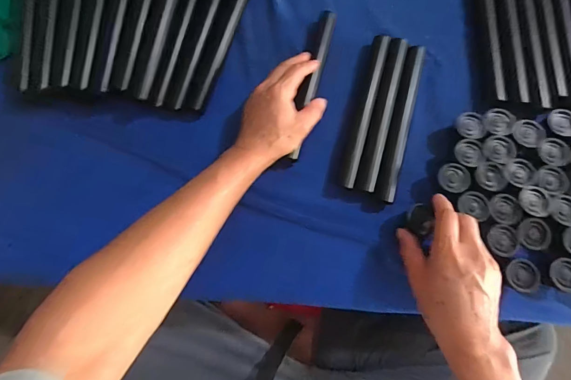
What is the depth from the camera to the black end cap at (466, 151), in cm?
41.8
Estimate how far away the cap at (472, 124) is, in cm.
42.6
